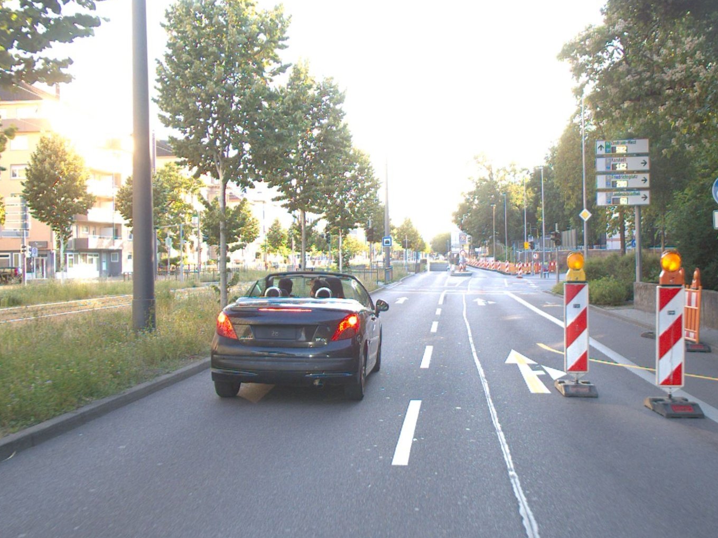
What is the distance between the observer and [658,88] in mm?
23091

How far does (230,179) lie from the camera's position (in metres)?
18.2

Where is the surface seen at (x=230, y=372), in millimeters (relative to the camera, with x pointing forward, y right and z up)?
(8823, -1313, -1012)

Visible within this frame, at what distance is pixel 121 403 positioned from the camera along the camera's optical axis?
8828 millimetres

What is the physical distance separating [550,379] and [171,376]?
4846mm

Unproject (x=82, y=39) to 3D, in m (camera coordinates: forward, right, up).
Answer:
(8.40, -2.69, 2.14)

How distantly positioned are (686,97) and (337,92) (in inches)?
436

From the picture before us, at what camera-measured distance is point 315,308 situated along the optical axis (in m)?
8.89

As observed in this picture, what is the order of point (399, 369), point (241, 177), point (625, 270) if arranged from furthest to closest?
point (625, 270)
point (241, 177)
point (399, 369)

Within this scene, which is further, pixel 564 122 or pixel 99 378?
pixel 564 122

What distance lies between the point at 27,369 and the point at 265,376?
2.41 metres

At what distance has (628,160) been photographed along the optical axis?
29.1m

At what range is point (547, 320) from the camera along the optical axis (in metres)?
21.7

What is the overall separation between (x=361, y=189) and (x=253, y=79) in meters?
19.8

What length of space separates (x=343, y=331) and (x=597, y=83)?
60.2ft

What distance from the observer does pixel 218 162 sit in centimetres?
1918

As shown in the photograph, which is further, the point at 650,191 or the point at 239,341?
the point at 650,191

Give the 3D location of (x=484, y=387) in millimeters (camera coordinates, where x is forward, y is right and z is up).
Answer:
(10322, 1520, -1378)

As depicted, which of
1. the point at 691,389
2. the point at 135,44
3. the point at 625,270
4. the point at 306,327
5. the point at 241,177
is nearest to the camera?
the point at 306,327

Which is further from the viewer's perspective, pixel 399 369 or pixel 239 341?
pixel 399 369

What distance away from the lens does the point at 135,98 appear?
13.6 meters

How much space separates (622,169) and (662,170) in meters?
3.62

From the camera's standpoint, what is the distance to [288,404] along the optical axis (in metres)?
9.05
